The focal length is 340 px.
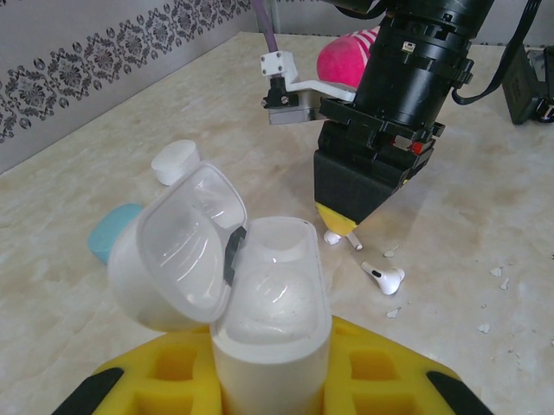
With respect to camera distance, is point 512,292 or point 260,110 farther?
point 260,110

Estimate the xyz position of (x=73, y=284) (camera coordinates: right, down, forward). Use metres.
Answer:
(-0.172, 0.064, 0.293)

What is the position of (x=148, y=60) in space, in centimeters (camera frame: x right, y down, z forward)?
(-21.1, -25.8, 58.0)

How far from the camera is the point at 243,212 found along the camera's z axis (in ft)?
0.316

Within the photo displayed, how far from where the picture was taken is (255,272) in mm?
74

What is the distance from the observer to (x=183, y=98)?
53.5cm

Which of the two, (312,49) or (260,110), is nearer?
(260,110)

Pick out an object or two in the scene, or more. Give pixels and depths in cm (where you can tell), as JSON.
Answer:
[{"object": "pale blue case", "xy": [111, 236]}, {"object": "small white pebble-shaped case", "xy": [177, 162], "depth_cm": 36.0}, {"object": "rounded white plastic charging case", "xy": [275, 294], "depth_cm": 6.8}]

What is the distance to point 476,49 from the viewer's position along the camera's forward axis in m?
0.501

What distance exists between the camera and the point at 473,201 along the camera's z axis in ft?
0.947

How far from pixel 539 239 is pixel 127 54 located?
1.948ft

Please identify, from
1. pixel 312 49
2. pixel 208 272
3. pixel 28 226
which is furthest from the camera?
pixel 312 49

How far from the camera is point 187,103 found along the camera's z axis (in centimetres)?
52.0

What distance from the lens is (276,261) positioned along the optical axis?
0.259ft

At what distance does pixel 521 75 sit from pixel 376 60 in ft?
0.867

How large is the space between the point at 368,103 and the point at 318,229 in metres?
0.118

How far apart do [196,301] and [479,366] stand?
20.6 centimetres

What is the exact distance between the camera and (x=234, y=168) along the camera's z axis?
0.379 meters
